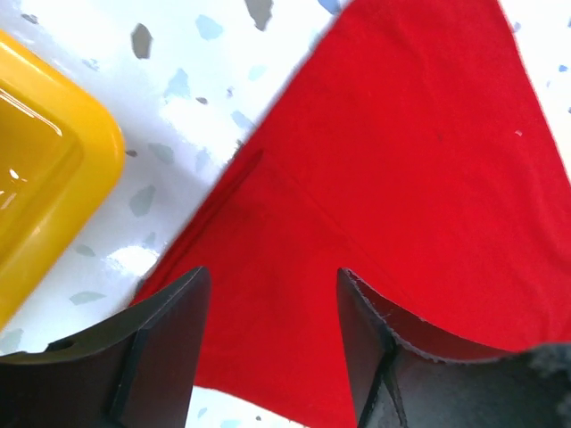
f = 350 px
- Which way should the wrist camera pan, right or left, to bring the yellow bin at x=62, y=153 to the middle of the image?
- Left
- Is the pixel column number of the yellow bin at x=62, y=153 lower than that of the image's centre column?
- Yes
